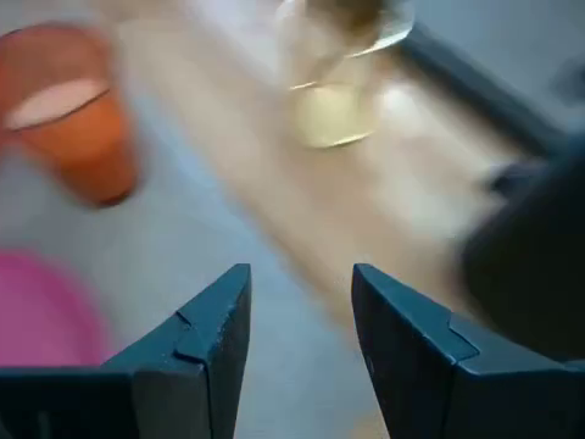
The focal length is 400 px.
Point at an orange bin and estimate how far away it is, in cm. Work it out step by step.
Position in the image: (49, 89)
Opposite edges: (35, 26), (77, 194)
Apparent size = √((77 - 35)² + (194 - 26)²) = 173 px
Physical size ≈ 11.3 cm
Depth = focal length × physical size / apparent size = 400 × 11.3 / 173 = 26.1 cm
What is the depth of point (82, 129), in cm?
23.7
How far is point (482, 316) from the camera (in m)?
0.265
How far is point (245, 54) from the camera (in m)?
0.397
